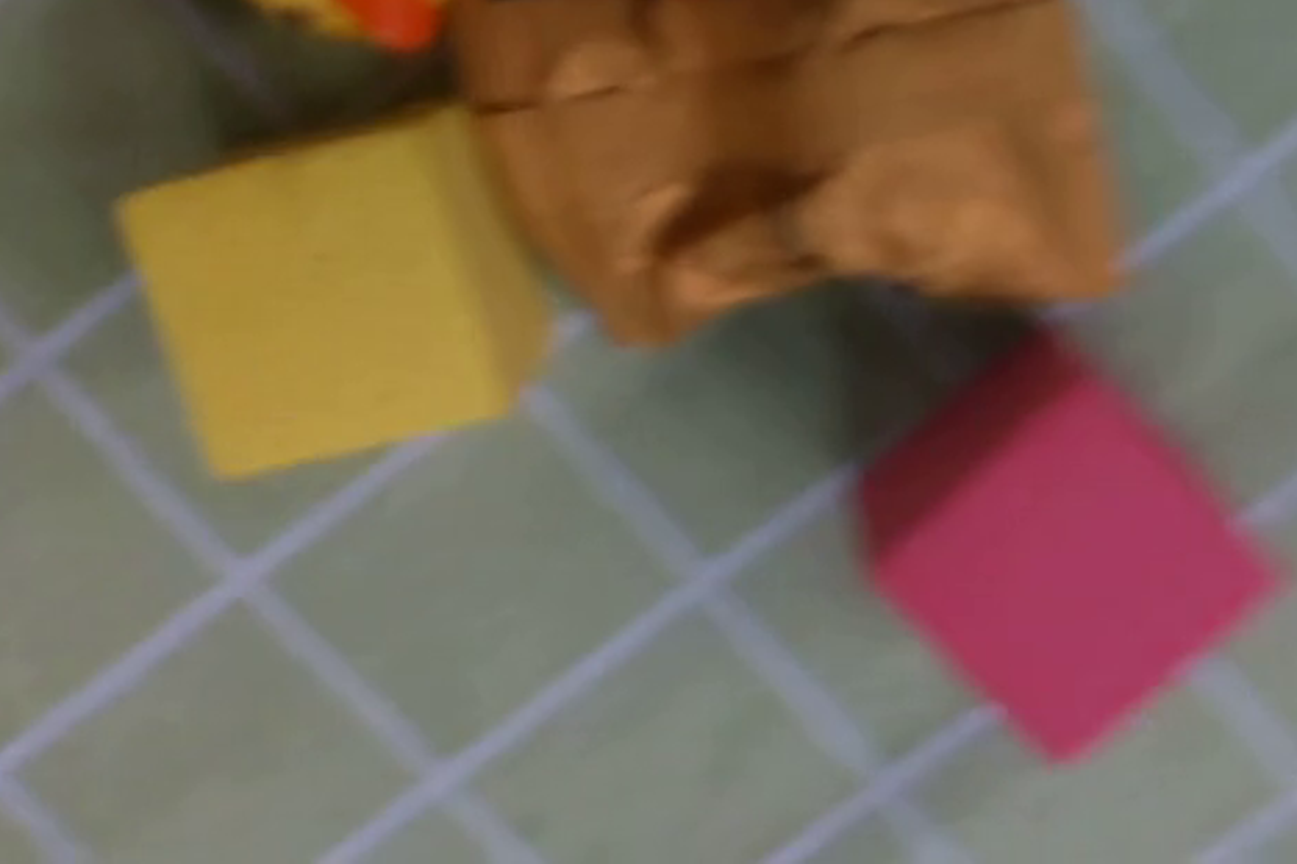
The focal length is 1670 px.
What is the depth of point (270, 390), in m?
0.196
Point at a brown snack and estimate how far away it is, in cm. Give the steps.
Location: (806, 145)
Edges: (500, 197), (1086, 81)
Size in pixels = sqrt((1086 - 500)**2 + (197 - 81)**2) = 597 px
Real size ~ 7.7 cm
Distance = focal length * real size / size in pixels = 1670 * 7.7 / 597 = 21.5 cm
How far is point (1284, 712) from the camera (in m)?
0.246
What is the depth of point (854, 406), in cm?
23.6
